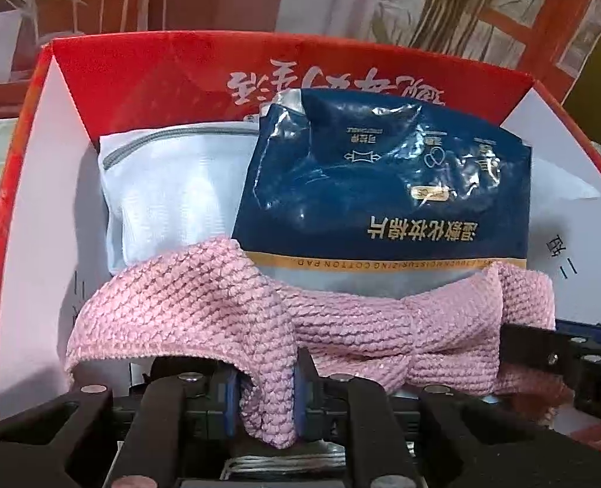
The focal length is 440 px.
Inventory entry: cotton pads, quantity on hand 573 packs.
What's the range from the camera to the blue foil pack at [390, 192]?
about 17.6 cm

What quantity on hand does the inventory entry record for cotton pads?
573 packs

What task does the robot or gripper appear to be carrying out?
It appears to be handling a pink cloth at an open box, either placing it in or taking it out.

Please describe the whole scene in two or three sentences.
An open box with a red inner wall and white side walls contains a dark blue packet with Chinese lettering, a white item with a grey edge and a pink textured cloth. Black gripper parts extend into the view from the bottom and the right. Part of a reddish-brown patterned background is visible beyond the box.

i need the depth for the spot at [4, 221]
about 12.6 cm

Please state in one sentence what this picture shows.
The picture shows a black gripper at a pink textured cloth in an open box that also holds a dark blue packet and a white item with a grey edge.

